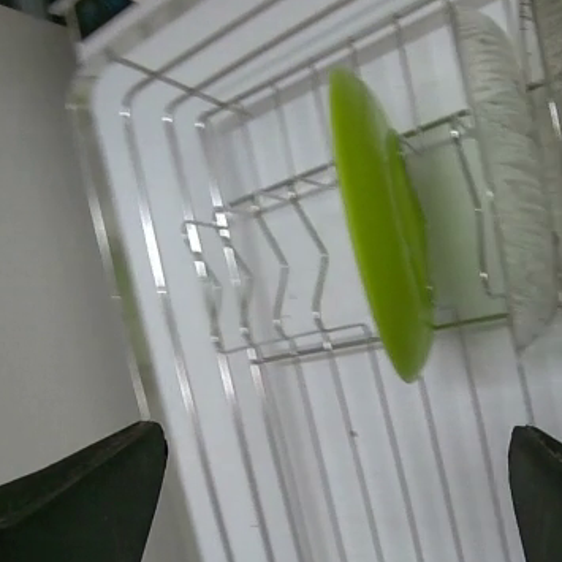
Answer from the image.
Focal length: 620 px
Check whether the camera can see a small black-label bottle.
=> no
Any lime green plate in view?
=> yes
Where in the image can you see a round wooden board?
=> not in frame
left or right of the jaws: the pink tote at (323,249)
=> not in frame
